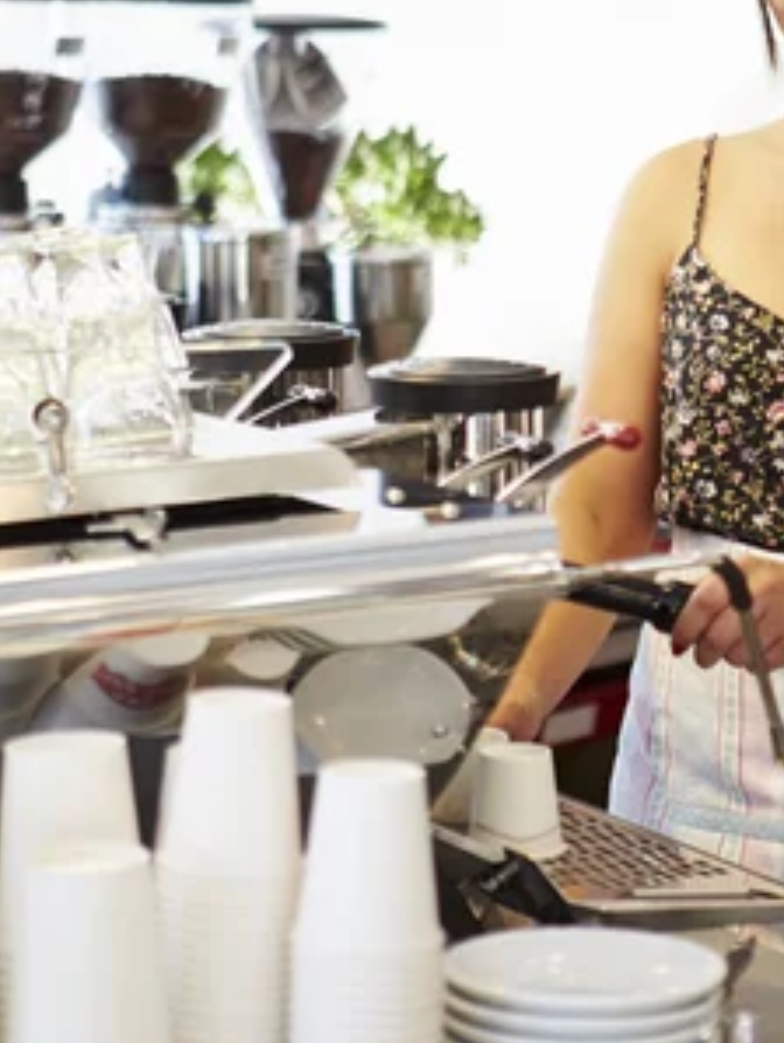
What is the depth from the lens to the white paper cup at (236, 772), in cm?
137.4
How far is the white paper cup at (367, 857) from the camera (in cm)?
131.8
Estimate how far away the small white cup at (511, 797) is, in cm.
170.4
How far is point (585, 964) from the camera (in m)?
1.47
